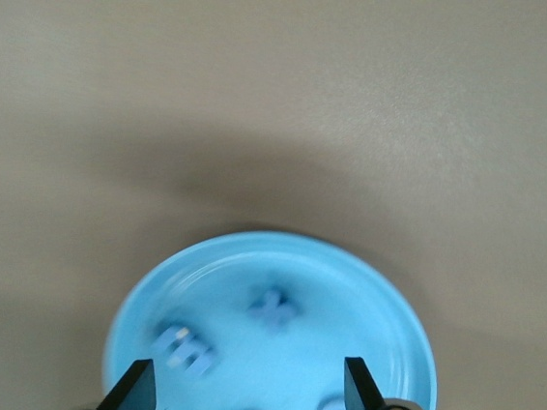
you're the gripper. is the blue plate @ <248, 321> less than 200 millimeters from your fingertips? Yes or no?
yes
